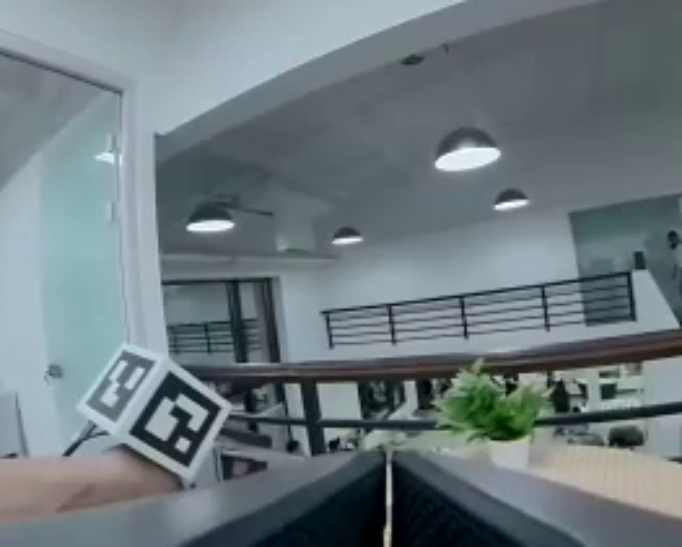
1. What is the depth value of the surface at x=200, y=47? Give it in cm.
180.5
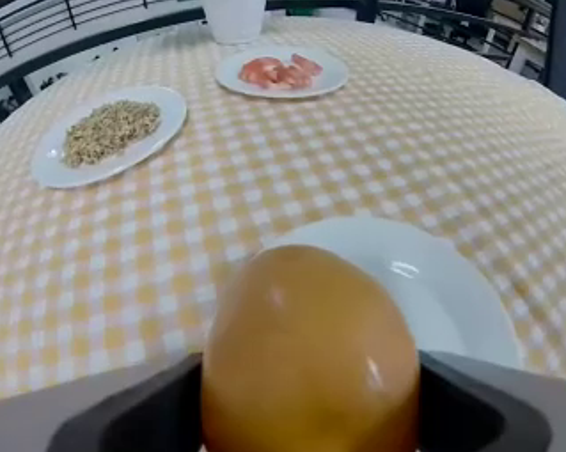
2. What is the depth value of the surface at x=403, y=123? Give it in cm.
24.9
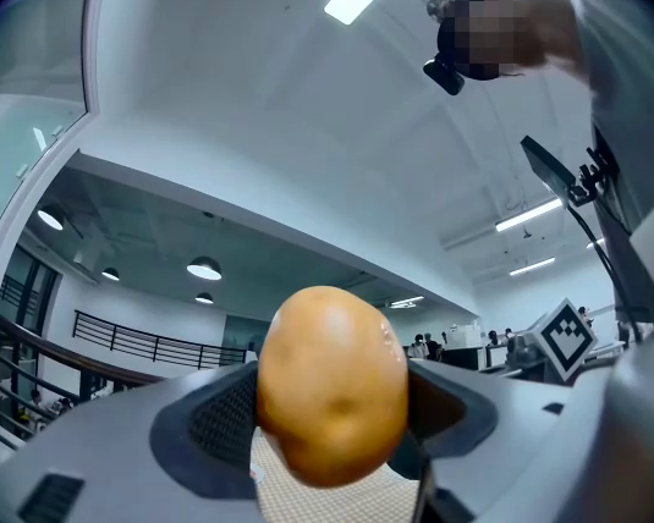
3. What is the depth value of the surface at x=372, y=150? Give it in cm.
243.7
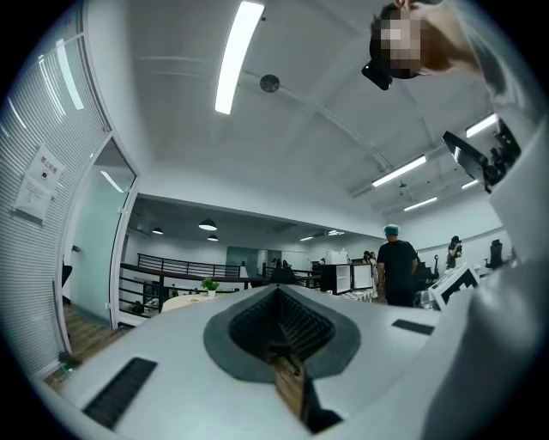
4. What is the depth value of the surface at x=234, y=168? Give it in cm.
249.8
